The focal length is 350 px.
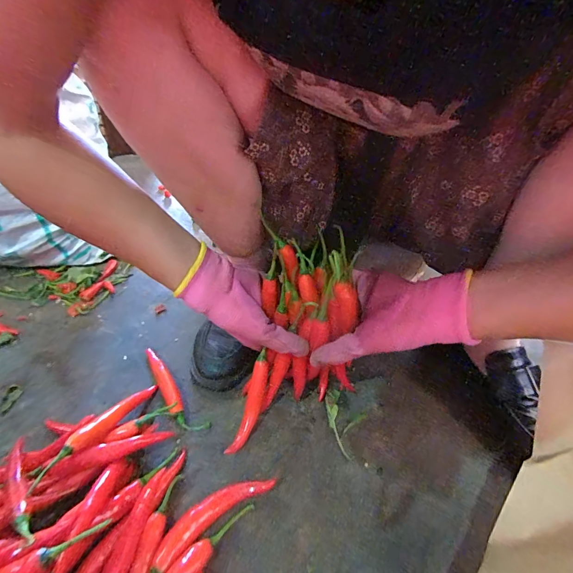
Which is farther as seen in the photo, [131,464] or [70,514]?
[131,464]

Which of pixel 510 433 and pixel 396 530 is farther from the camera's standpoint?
pixel 510 433

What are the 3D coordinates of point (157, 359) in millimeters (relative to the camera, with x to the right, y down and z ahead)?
(-173, 98, 465)

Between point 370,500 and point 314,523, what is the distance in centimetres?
6.3

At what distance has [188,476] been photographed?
1.162 feet

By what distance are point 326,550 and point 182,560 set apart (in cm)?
12.5

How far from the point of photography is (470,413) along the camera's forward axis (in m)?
0.394

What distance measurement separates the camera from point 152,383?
44.4 centimetres

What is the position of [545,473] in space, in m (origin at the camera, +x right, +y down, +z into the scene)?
(0.186, 0.134, 0.249)

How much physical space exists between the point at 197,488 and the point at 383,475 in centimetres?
19.2

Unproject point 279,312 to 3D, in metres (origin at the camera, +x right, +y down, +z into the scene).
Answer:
(-0.007, 0.028, 0.384)

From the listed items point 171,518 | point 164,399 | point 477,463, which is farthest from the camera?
point 164,399

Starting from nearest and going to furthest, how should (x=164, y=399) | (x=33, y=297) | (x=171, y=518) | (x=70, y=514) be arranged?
1. (x=70, y=514)
2. (x=171, y=518)
3. (x=164, y=399)
4. (x=33, y=297)

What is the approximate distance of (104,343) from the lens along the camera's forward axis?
19.53 inches

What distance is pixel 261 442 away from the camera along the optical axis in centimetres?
38.7

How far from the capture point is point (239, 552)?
0.308m

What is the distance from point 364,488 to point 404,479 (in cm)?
4.4

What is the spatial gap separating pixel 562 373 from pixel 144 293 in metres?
0.557

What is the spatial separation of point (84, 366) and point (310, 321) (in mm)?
316

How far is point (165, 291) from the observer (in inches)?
23.25

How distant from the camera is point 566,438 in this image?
262mm

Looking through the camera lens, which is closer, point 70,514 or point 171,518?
point 70,514

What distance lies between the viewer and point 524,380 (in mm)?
384
